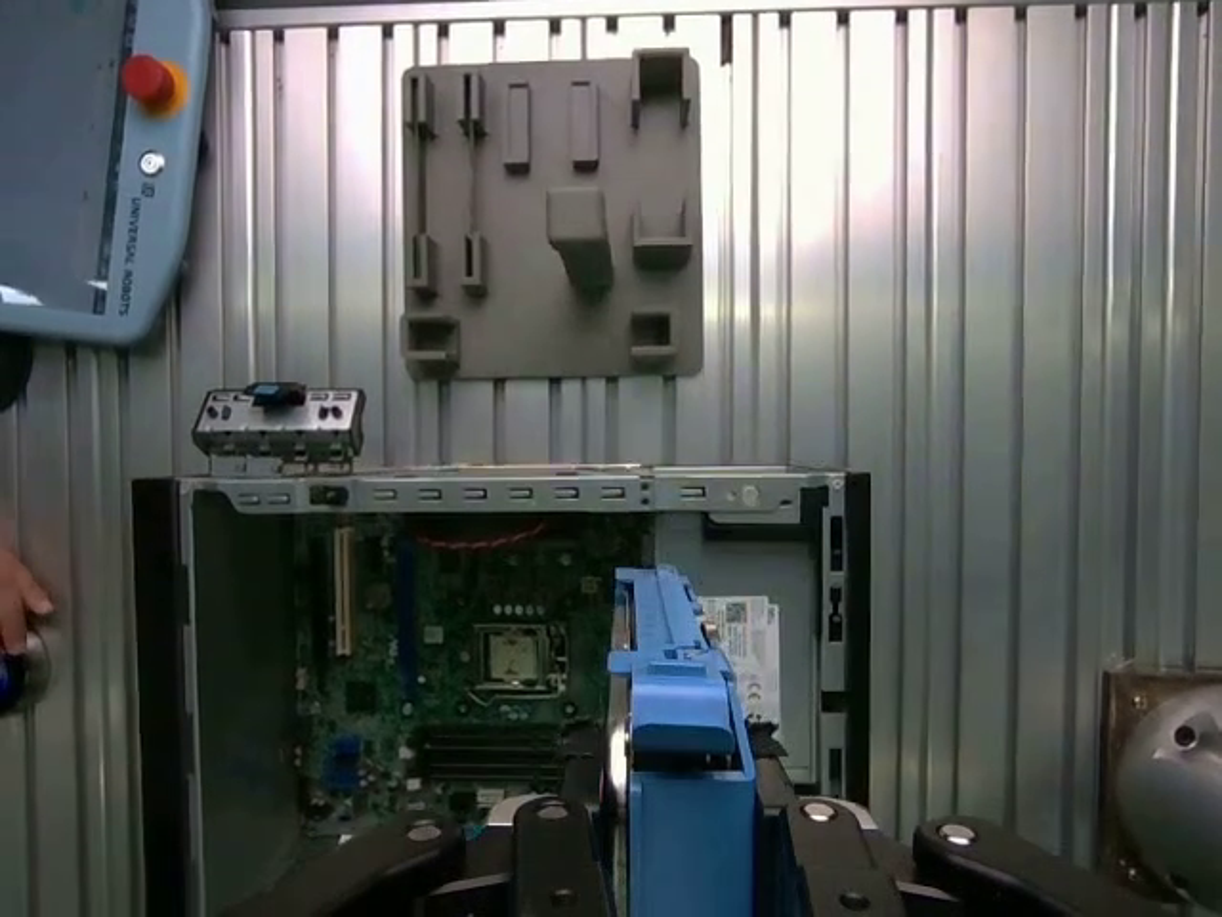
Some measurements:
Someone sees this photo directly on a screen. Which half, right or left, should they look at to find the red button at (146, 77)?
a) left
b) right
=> a
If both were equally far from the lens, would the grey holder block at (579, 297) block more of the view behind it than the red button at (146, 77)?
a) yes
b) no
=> a
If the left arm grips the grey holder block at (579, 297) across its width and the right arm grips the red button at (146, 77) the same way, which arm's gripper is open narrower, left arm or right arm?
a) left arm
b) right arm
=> b
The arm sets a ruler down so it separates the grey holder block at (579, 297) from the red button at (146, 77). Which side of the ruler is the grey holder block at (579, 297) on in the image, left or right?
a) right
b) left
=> a
